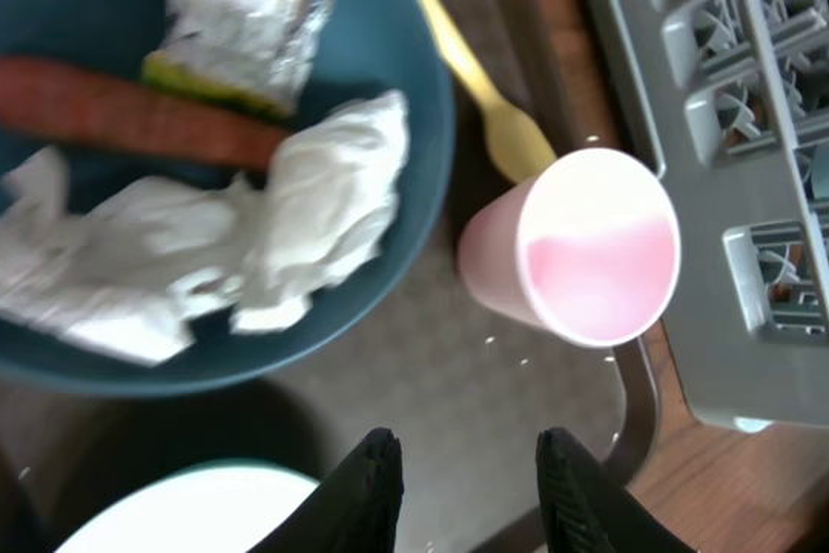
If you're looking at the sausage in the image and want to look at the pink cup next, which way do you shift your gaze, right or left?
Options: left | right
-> right
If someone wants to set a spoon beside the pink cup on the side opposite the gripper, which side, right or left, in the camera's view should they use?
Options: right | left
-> right
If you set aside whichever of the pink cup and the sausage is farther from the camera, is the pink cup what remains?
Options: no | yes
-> no
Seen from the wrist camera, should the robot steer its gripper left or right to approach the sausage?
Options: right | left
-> left
